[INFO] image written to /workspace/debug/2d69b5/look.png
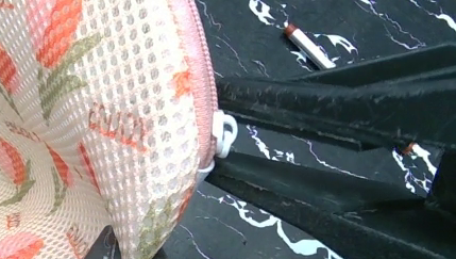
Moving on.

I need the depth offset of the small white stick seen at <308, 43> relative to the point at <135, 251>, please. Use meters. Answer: 0.305 meters
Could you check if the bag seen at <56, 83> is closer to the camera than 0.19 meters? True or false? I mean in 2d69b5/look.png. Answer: True
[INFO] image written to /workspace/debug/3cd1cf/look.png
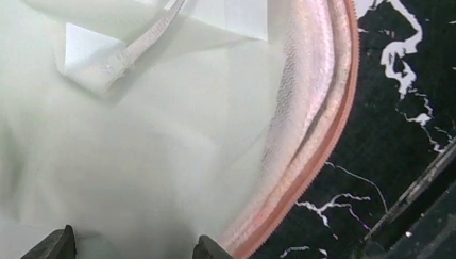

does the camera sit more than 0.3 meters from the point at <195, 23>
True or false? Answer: False
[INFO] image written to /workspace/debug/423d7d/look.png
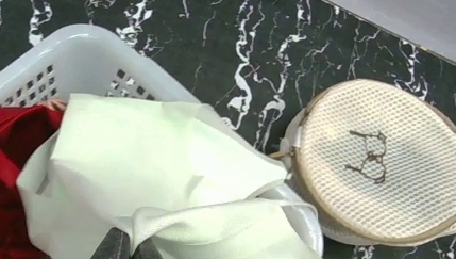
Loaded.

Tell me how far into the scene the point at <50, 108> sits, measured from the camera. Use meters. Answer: 0.327 meters
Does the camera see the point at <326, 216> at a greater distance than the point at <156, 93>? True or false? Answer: True
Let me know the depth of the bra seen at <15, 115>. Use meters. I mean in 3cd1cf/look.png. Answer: 0.128 meters
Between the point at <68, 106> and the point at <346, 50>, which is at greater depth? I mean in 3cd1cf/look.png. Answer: The point at <346, 50>
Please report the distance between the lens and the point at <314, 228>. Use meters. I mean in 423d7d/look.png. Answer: 0.352 meters
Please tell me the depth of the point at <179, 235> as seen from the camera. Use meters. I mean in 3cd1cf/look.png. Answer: 0.147 meters
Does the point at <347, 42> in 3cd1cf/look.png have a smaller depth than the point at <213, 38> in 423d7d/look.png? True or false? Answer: True
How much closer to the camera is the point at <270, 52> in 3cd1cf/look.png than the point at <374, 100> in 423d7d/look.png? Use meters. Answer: 0.332 meters
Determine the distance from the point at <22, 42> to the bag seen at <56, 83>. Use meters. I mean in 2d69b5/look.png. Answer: 0.018 meters
